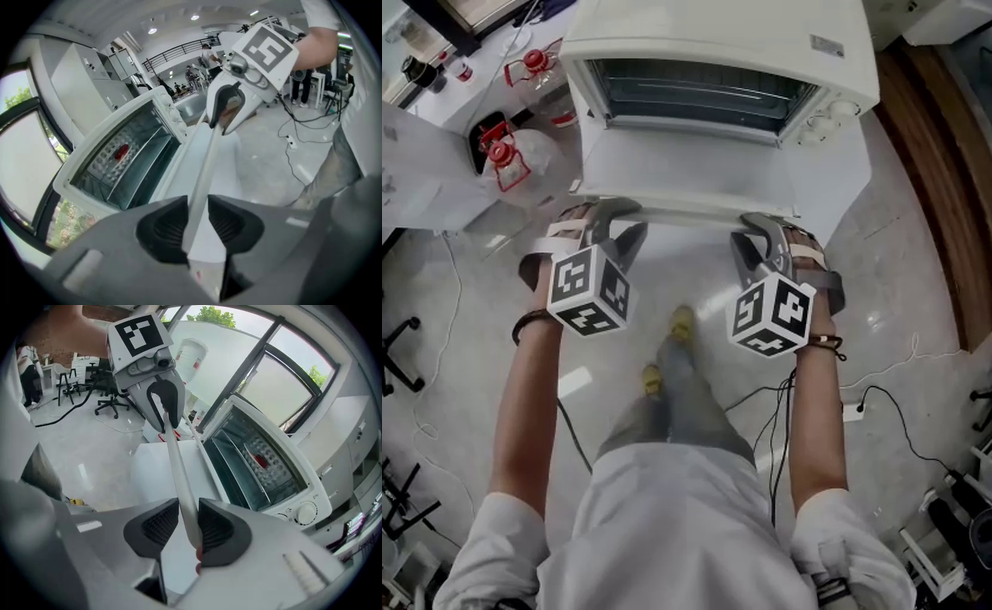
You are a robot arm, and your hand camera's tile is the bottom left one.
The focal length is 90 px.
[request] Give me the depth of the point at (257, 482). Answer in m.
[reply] 0.341
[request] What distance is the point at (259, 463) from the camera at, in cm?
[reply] 29.5
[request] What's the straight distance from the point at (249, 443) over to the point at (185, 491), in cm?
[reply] 45.8
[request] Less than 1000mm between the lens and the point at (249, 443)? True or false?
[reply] True.
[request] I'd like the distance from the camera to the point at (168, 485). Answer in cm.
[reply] 23.5
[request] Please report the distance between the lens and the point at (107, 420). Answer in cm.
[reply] 104.6
